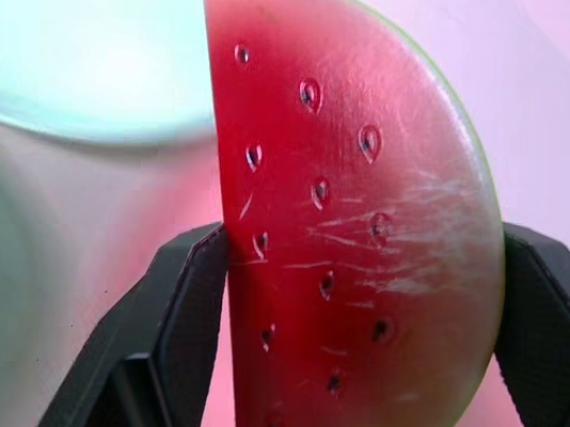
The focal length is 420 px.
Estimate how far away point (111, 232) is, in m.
0.162
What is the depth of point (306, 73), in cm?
8.2
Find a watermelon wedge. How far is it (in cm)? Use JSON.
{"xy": [362, 218], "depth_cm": 7.8}
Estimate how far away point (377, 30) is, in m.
0.079
